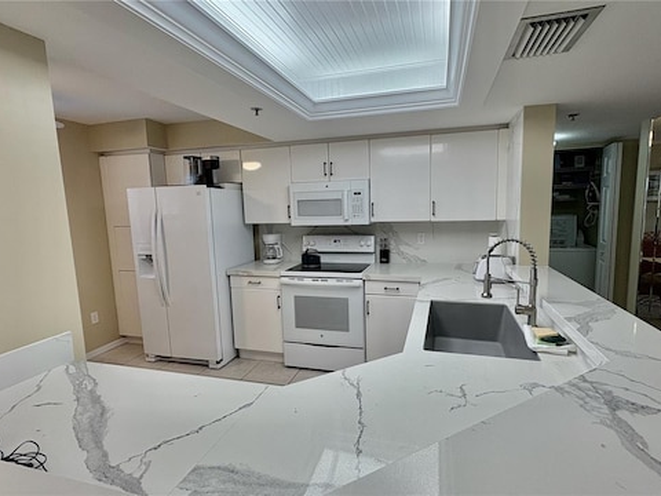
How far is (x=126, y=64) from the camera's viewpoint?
1562 mm

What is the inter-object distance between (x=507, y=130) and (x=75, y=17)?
286 centimetres

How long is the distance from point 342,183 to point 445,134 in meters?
1.01

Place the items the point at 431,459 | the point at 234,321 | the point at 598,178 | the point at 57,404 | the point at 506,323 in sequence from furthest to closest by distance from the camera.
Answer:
1. the point at 598,178
2. the point at 234,321
3. the point at 506,323
4. the point at 57,404
5. the point at 431,459

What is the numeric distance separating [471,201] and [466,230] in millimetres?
384

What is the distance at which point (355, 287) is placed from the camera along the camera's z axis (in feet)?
9.50

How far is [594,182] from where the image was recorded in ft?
14.0

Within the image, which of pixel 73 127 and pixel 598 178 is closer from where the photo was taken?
pixel 73 127

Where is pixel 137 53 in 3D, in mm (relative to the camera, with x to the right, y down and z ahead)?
(-808, -819, 1440)

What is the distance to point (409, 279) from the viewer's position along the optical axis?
275 cm

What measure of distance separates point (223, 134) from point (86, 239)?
173 cm

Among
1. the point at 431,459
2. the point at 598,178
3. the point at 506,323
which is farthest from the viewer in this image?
the point at 598,178

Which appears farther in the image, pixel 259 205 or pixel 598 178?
pixel 598 178

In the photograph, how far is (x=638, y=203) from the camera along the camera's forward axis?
3172 millimetres

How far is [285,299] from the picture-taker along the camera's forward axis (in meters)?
3.09

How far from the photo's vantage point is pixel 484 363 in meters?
1.21

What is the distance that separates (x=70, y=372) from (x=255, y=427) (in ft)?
2.80

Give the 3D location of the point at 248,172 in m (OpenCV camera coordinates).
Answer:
(-0.82, -0.76, 3.44)

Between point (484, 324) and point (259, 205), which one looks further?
point (259, 205)

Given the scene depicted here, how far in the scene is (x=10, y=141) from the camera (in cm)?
132

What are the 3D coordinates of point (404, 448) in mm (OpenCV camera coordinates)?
(167, 447, 745)

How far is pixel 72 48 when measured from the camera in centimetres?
146

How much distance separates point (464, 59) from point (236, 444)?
5.51 feet
